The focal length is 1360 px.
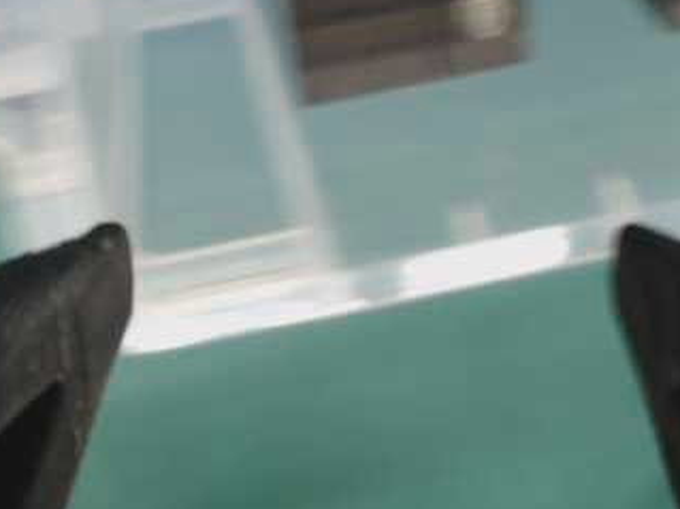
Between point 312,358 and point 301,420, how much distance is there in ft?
0.09

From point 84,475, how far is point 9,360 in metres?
0.37

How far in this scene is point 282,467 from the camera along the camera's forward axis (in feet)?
1.65

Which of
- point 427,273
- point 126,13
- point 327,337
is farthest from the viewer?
point 327,337

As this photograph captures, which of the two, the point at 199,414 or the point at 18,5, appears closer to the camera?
the point at 18,5

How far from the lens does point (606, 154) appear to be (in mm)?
282

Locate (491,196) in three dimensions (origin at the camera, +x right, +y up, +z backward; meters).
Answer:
(0.031, 0.012, -0.275)

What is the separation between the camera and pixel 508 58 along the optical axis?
0.969 feet

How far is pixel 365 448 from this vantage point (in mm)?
505

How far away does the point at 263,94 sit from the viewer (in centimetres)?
31.6

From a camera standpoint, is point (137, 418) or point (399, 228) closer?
point (399, 228)

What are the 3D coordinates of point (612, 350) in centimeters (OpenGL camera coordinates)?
(10.1, -3.5, -50.1)

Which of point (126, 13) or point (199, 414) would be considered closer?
point (126, 13)

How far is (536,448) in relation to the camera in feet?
1.71

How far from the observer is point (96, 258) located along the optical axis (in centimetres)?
15.2

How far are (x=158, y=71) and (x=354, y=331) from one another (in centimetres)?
16.7

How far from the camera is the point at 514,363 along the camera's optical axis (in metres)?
0.50

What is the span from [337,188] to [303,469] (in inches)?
9.54

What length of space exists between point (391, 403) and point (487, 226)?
236 millimetres

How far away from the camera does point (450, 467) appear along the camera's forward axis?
1.700ft

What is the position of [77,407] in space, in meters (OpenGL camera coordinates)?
(-0.029, -0.017, -0.150)

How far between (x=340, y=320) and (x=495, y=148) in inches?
7.53

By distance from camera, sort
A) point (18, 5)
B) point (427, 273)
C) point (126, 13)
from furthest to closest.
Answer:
point (126, 13), point (427, 273), point (18, 5)
